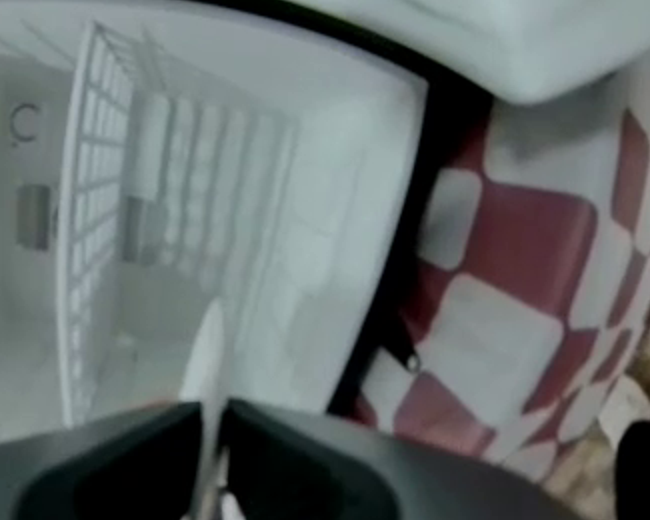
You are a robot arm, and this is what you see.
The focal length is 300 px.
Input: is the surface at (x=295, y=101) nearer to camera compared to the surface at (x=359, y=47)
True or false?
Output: false
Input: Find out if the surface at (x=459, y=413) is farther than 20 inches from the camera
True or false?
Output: false
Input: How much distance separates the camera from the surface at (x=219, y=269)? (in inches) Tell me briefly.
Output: It's about 14.7 inches away.
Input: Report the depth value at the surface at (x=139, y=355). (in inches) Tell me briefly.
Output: Around 13.3 inches.
